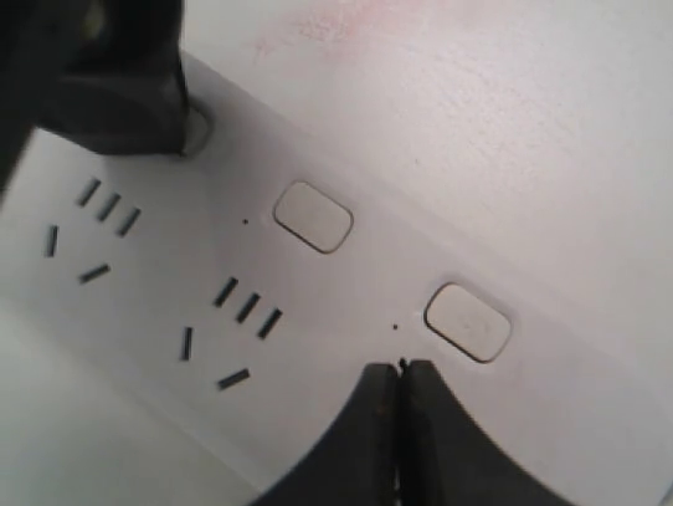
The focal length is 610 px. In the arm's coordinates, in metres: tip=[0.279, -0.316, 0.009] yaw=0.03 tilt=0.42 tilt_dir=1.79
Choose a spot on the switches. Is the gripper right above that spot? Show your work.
Switches: at (467, 322)
Going straight down, the gripper lands at: (412, 405)
Gap right in the picture ~ 0.014 m
Gap up in the picture ~ 0.021 m
Picture right, in the arm's axes = (cos(yaw), sin(yaw)) = (cos(0.03), sin(0.03)) = (1.000, 0.030)
Picture up, in the arm's axes = (-sin(yaw), cos(yaw)) = (-0.030, 1.000)
Move = gap right * picture right + gap up * picture up = 0.014 * (1.000, 0.030) + 0.021 * (-0.030, 1.000) = (0.013, 0.021) m
Target = tip + move = (0.279, -0.316) + (0.013, 0.021) = (0.292, -0.295) m
Length of the move = sqrt(0.013**2 + 0.021**2) = 0.025 m
Lined up (within 0.02 m)? 0.025 >= 0.02, so no
